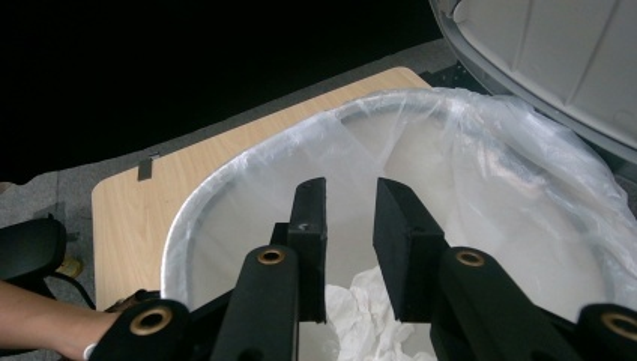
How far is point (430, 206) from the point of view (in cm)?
26.0

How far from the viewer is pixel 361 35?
1132 mm

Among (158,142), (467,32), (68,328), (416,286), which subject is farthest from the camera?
(158,142)

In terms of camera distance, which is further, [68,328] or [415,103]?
[68,328]

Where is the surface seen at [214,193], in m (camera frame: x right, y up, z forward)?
(-0.059, -0.007, 0.186)

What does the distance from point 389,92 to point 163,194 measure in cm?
40.6

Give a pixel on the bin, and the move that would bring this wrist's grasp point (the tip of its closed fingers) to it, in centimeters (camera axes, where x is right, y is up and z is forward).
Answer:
[248, 208], offset (-5.2, -1.1, 9.0)

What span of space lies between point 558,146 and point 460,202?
7.8cm

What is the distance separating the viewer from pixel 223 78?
1.084 meters

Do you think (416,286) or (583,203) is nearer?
(416,286)

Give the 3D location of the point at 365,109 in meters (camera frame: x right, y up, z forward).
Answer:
(0.031, 0.047, 0.214)

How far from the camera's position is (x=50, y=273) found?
411mm

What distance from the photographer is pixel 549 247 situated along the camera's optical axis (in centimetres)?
17.9

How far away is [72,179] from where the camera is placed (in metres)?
1.456

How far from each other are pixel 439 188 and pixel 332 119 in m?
0.102

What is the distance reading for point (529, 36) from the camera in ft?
0.510

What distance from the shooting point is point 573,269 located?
0.164 meters

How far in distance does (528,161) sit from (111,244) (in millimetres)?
494
